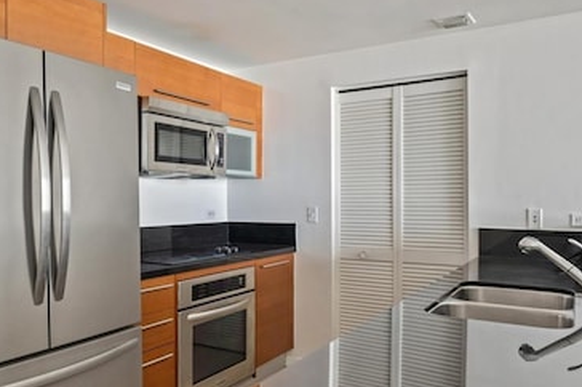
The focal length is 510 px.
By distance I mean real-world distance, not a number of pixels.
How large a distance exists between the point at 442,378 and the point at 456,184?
2.50 m

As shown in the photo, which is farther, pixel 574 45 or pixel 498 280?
pixel 574 45

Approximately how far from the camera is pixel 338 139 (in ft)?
12.5

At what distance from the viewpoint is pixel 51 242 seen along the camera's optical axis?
5.60 feet

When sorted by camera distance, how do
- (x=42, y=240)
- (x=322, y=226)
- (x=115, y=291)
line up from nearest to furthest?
(x=42, y=240) < (x=115, y=291) < (x=322, y=226)

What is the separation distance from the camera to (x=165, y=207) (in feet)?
11.5

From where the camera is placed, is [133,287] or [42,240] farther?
[133,287]

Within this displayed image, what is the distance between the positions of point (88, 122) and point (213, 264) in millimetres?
1275

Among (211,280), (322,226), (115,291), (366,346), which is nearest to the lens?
(366,346)

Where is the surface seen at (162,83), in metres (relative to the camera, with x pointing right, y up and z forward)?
(-0.74, 0.62, 2.90)

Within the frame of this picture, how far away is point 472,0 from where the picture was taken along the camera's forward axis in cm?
282

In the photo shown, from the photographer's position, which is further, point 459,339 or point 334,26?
point 334,26

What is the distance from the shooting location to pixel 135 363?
209 cm

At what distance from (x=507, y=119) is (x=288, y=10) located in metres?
1.45

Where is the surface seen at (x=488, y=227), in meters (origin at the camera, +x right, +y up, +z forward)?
(1.18, -0.21, 3.20)

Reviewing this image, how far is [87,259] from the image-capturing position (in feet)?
6.05

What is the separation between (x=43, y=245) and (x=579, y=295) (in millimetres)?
1961

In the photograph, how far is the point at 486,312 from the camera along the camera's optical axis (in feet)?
6.91

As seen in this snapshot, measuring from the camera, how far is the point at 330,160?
3772 millimetres

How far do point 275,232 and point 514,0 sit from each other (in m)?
2.16

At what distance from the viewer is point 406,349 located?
123cm

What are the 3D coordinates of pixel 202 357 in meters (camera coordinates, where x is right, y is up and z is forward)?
(-0.50, -0.92, 2.83)

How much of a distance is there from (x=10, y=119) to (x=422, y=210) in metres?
2.62
